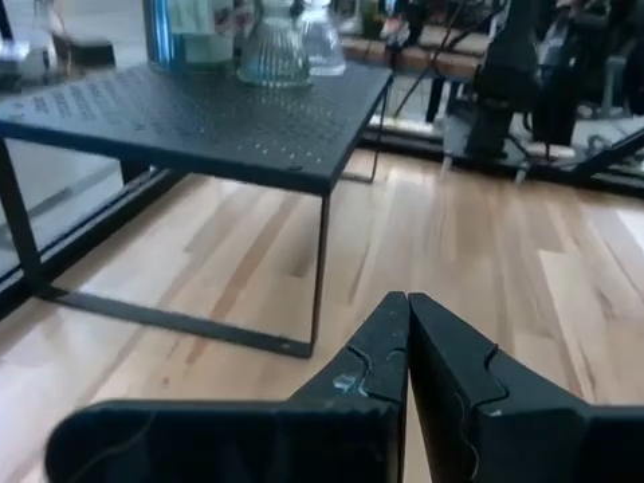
Q1. Is the spot at pixel [183, 388] nearer to the point the photo was taken from than the spot at pixel [290, 435]?
A1. No.

Q2. Estimate how far from the lens the spot at pixel [417, 133] is. Tell me briefly.
A2. Around 0.681 m.

Q3. camera to the spot at pixel [522, 158] longer than camera to the spot at pixel [61, 356]?
A3. Yes.

Q4. how far the spot at pixel [61, 356] from the spot at pixel [522, 158]
Tell me briefly.
A4. Somewhere around 0.594 m.

Q5. I'm checking: the spot at pixel [452, 293] further than 0.9 m from the camera?
A5. No.

